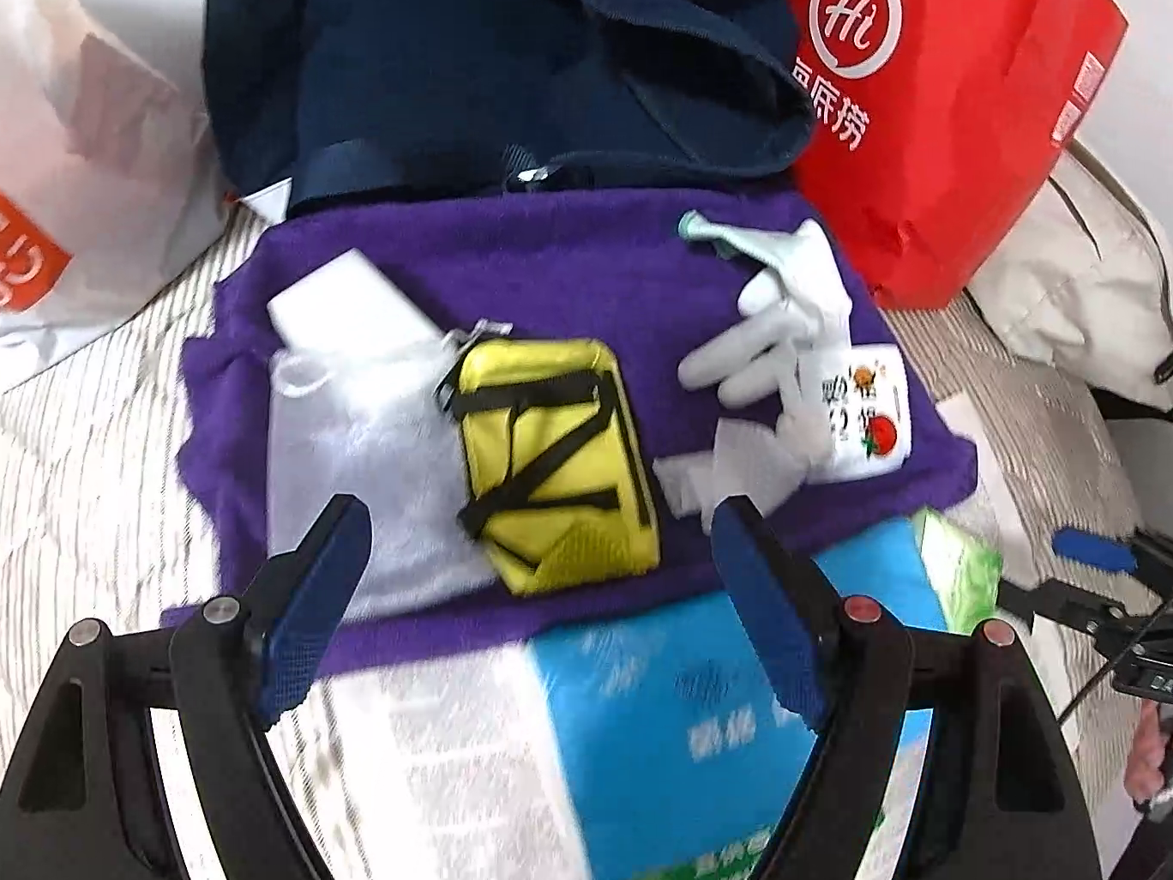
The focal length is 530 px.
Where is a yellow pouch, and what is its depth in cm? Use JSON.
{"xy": [561, 511], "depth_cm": 18.5}
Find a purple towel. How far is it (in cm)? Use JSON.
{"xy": [604, 268], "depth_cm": 29.2}
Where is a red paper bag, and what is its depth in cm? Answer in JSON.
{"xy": [957, 155], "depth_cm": 20.2}
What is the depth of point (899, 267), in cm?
26.5
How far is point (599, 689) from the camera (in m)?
0.129
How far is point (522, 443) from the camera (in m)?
0.211
